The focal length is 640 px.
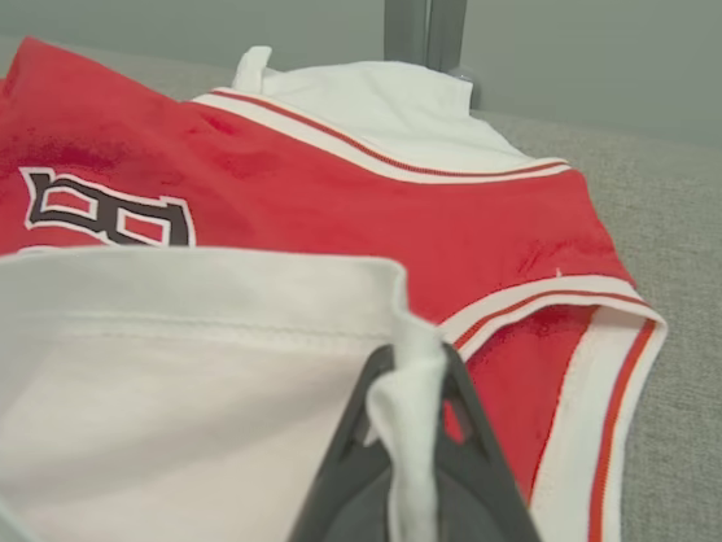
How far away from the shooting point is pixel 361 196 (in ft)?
0.708

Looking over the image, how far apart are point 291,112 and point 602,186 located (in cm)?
12.5

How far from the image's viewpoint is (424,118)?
26.9cm

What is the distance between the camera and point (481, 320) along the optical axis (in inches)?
6.96

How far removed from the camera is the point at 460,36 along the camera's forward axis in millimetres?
562

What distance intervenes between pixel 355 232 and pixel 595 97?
43.7cm

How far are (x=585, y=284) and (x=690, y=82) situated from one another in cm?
43.3

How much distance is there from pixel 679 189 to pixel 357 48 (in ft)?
1.309

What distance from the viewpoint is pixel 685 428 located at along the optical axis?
6.61 inches

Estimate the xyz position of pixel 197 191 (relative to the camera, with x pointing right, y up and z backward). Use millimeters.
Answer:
(-50, 24, -201)

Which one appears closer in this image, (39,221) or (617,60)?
(39,221)

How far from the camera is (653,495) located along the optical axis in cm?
15.3

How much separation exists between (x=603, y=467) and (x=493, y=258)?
72mm

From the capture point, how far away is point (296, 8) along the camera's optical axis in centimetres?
58.1

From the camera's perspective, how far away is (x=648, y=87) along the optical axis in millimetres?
543

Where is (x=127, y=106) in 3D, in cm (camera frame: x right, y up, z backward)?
(-7.6, 5.4, -21.5)

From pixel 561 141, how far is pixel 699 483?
0.172m

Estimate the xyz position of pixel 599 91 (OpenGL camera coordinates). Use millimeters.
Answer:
(208, 157, -557)

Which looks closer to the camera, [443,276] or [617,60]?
[443,276]

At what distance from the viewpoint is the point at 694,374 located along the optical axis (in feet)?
0.596

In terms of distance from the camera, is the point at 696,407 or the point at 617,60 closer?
the point at 696,407
